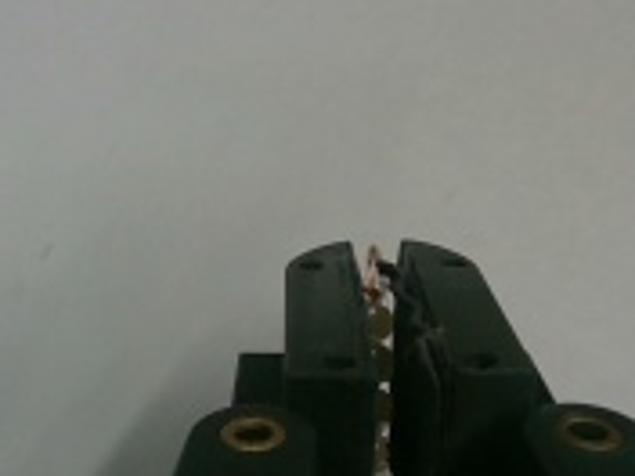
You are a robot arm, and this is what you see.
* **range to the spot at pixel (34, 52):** 18.4 cm
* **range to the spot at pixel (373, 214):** 16.9 cm
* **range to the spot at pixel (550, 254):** 16.8 cm
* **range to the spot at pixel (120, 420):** 13.9 cm
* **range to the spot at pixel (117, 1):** 19.6 cm
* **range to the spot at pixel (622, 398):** 15.1 cm
